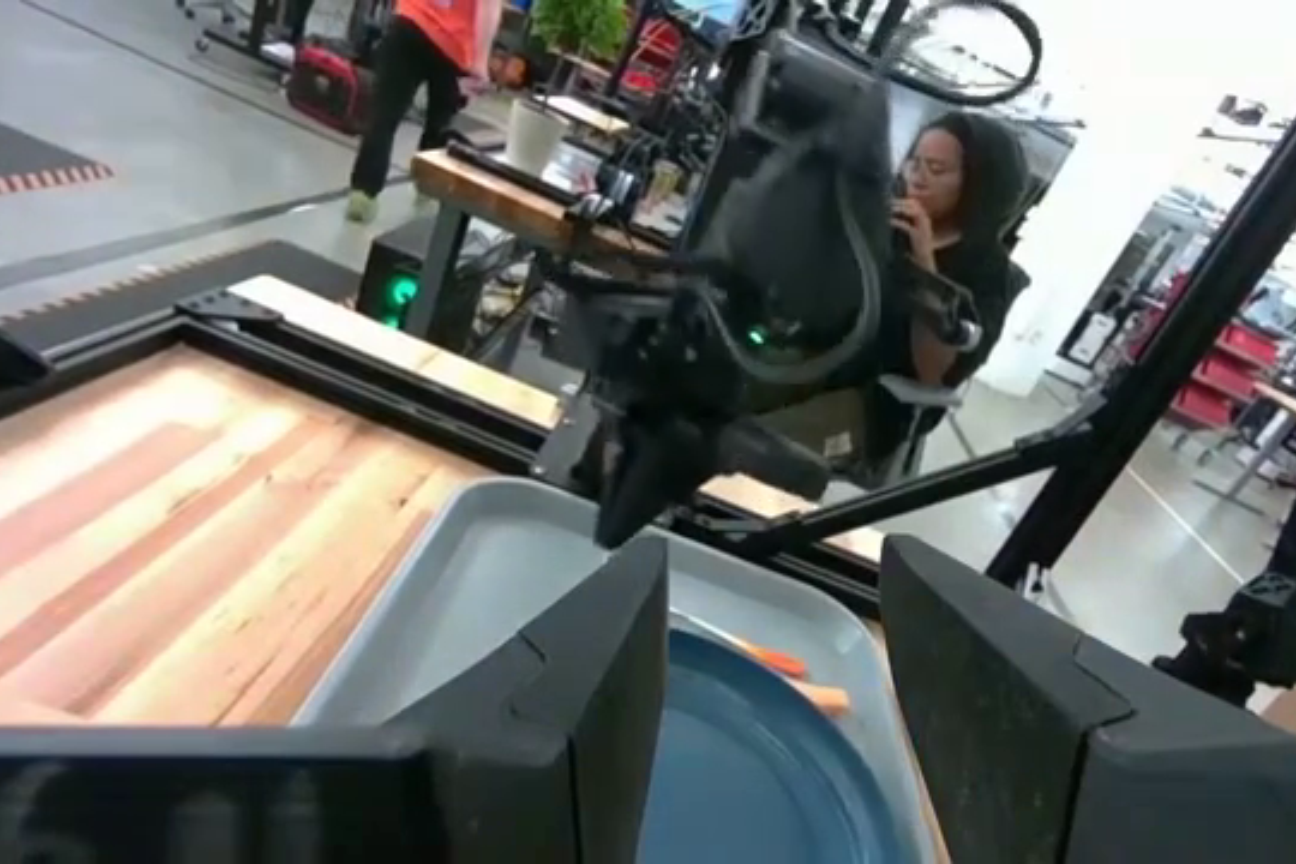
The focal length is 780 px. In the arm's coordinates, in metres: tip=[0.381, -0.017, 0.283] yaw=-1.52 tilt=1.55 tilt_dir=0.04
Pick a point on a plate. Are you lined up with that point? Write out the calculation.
Plate: at (764, 788)
Where the gripper would land, going straight down: below the image
Gap right in the image ≈ 0.138 m
Gap up in the image ≈ 0.260 m
Image right, in the arm's axes = (cos(yaw), sin(yaw)) = (cos(-1.52), sin(-1.52)) = (0.051, -0.999)
Image up, in the arm's axes = (-sin(yaw), cos(yaw)) = (0.999, 0.051)
Move = gap right × image right + gap up × image up = 0.138 × (0.051, -0.999) + 0.260 × (0.999, 0.051) = (0.267, -0.125) m
Goal = tip + move = (0.381, -0.017) + (0.267, -0.125) = (0.648, -0.142) m
Length of the move = √(0.267² + (-0.125)²) = 0.295 m
Lined up (within 0.02 m)? 0.295 ≥ 0.02, so no
